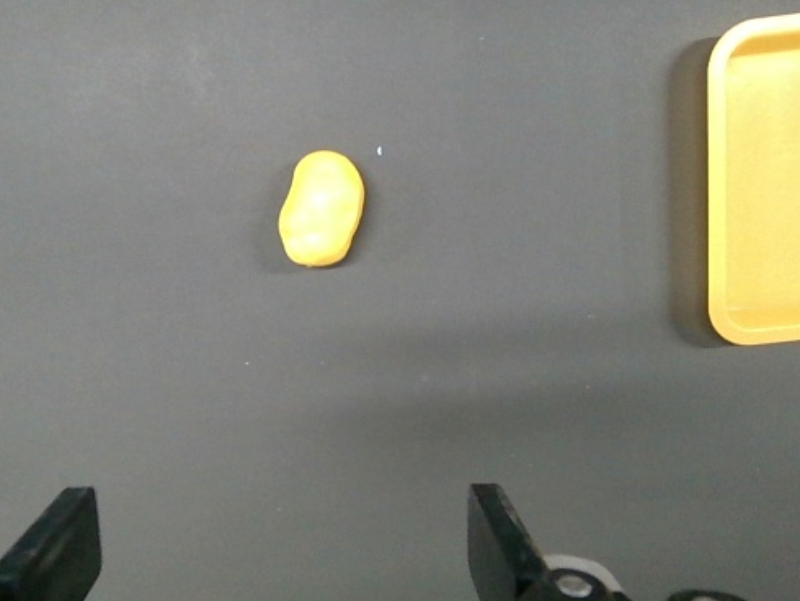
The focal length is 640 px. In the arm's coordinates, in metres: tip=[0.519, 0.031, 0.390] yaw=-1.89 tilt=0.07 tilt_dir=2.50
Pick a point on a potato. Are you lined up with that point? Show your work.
Potato: pixel (320, 209)
Going straight down, the gripper lands at: (322, 291)
Error right in the image ≈ 0.001 m
Error up in the image ≈ 0.072 m
Image right, in the arm's axes = (cos(yaw), sin(yaw)) = (cos(-1.89), sin(-1.89)) = (-0.314, -0.949)
Image up, in the arm's axes = (-sin(yaw), cos(yaw)) = (0.949, -0.314)
Move = error right × image right + error up × image up = 0.001 × (-0.314, -0.949) + 0.072 × (0.949, -0.314) = (0.068, -0.024) m
New position = tip + move = (0.519, 0.031) + (0.068, -0.024) = (0.587, 0.007) m
Length of the move = √(0.068² + (-0.024)²) = 0.072 m
Lined up (within 0.02 m)? 0.072 ≥ 0.02, so no
